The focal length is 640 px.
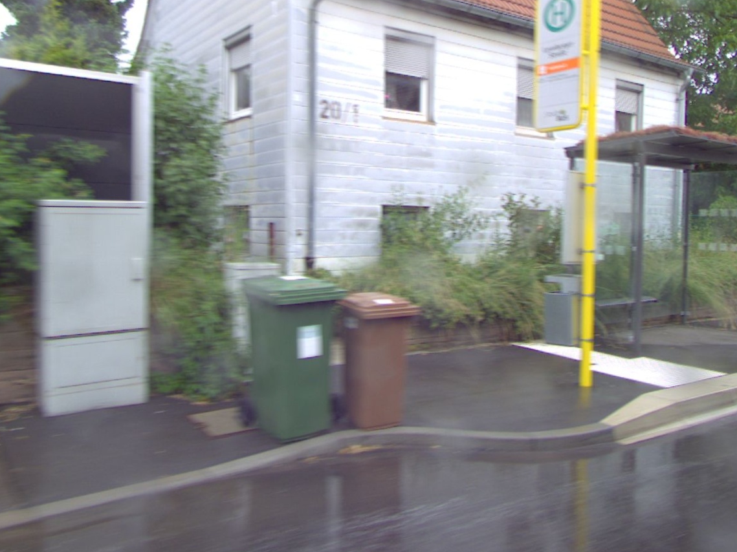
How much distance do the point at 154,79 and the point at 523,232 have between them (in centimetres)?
646

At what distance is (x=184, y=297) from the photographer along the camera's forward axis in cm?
553

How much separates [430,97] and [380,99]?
2.96 ft

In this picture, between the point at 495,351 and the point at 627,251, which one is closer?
the point at 495,351

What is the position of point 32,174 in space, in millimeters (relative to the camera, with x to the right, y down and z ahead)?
(-2571, -746, 4680)

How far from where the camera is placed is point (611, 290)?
9813 millimetres

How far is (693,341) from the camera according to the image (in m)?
8.55

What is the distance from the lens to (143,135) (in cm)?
548

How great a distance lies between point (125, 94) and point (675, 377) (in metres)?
5.69

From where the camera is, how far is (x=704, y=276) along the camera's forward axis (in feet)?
37.0

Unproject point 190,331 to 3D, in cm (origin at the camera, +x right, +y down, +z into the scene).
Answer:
(-152, 45, 536)

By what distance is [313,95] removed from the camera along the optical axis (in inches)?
338

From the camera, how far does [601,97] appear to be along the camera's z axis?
41.6ft

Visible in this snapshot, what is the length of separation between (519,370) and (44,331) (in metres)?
5.60

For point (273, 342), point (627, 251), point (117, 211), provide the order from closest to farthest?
point (273, 342) → point (117, 211) → point (627, 251)

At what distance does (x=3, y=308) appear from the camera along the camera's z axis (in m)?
4.67

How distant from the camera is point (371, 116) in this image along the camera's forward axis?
9.24 meters

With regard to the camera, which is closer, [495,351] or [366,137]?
[495,351]

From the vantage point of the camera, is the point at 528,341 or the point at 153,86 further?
the point at 528,341

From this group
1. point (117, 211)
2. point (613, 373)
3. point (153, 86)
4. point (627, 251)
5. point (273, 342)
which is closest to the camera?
point (273, 342)

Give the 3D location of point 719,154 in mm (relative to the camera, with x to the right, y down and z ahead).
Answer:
(4798, -1622, 9056)

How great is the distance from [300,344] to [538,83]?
369 cm

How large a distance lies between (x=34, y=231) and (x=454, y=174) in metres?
7.06
